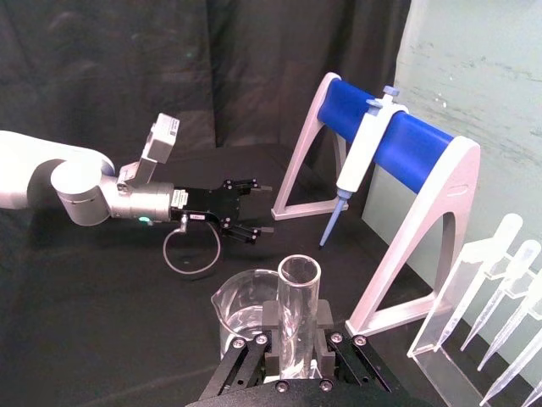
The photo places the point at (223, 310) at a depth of 35.6 cm.
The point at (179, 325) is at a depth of 44.2 cm.
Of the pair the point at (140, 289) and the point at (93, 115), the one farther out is the point at (93, 115).
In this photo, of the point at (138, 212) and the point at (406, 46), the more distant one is the point at (406, 46).
